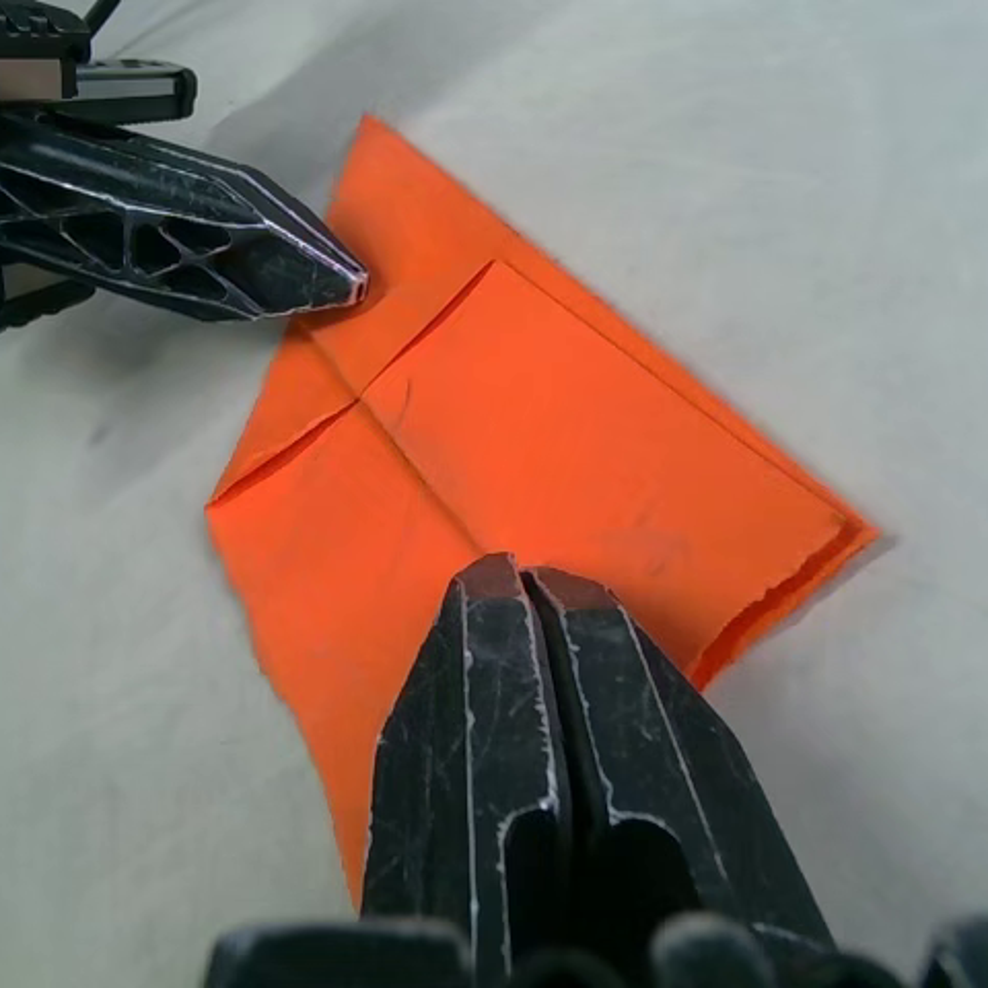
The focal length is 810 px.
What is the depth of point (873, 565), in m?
0.093
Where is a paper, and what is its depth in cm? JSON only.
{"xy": [455, 420], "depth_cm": 13.0}
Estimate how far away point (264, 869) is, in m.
0.109
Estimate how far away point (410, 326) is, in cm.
14.5
